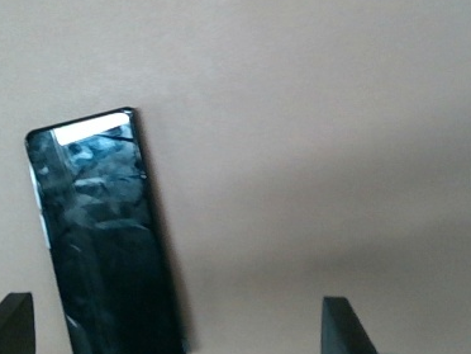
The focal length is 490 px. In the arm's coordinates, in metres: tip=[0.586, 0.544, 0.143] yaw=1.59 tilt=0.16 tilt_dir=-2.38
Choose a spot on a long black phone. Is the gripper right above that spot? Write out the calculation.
Long black phone: pixel (107, 240)
Going straight down, the gripper lands at: (220, 226)
Gap right in the picture ≈ -0.070 m
Gap up in the picture ≈ -0.007 m
Picture right, in the arm's axes = (cos(yaw), sin(yaw)) = (cos(1.59), sin(1.59)) = (-0.019, 1.000)
Picture up, in the arm's axes = (-sin(yaw), cos(yaw)) = (-1.000, -0.019)
Move = gap right × picture right + gap up × picture up = -0.070 × (-0.019, 1.000) + (-0.007) × (-1.000, -0.019) = (0.008, -0.070) m
Goal = tip + move = (0.586, 0.544) + (0.008, -0.070) = (0.594, 0.474) m
Length of the move = √(0.008² + (-0.070)²) = 0.070 m
Lined up (within 0.02 m)? 0.070 ≥ 0.02, so no
